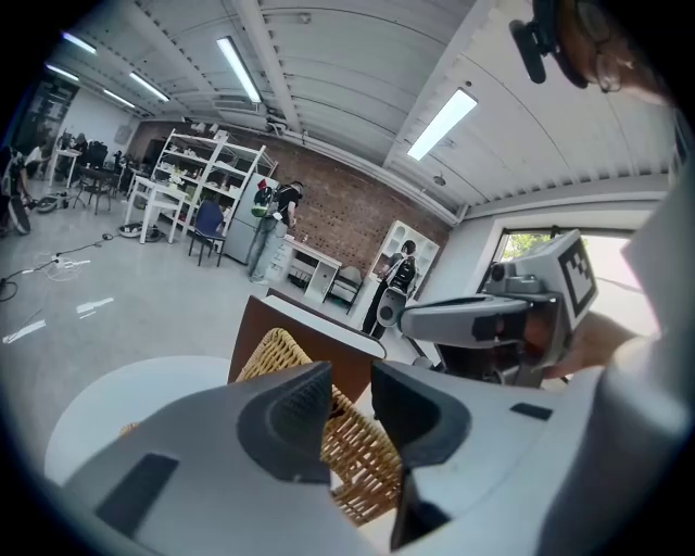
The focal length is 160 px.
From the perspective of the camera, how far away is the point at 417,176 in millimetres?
2770

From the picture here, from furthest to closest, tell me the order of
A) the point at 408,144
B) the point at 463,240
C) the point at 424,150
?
1. the point at 463,240
2. the point at 408,144
3. the point at 424,150

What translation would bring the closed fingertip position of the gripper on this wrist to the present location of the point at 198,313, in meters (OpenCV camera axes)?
(-1.334, 0.247, 1.006)

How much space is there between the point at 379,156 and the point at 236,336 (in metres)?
3.59

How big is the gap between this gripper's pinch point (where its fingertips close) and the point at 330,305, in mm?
2969

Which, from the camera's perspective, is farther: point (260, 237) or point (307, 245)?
point (307, 245)

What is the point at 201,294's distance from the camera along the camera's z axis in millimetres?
1337

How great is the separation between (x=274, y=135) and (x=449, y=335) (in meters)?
4.20

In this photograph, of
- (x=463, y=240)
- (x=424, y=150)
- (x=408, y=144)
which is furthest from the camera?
(x=463, y=240)

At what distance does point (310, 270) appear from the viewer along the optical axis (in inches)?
124.82

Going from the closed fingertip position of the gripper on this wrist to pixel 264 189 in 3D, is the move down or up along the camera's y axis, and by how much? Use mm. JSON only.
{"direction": "up", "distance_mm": 1299}

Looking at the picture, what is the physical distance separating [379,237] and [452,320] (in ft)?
10.80

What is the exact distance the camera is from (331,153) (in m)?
2.58

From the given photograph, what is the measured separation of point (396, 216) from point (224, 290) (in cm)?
318.9

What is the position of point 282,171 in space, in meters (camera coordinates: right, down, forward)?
(-1.344, -2.178, 2.811)

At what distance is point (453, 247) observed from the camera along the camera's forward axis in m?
2.98

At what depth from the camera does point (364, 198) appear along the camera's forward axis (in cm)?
303.9

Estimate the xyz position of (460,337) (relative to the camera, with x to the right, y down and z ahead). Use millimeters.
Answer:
(82, 43, 103)

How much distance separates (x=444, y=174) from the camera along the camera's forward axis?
2.27m

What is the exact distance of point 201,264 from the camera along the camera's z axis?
5.943ft

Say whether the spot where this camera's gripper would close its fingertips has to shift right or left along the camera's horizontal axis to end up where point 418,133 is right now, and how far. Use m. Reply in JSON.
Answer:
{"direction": "right", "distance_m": 0.943}

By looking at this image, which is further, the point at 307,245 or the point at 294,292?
the point at 307,245

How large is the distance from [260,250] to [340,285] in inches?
58.41

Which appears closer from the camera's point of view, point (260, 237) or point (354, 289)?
point (260, 237)

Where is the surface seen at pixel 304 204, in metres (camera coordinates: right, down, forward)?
(-0.886, -1.464, 2.993)

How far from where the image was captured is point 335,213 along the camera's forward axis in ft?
10.08

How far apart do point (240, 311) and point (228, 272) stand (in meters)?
0.96
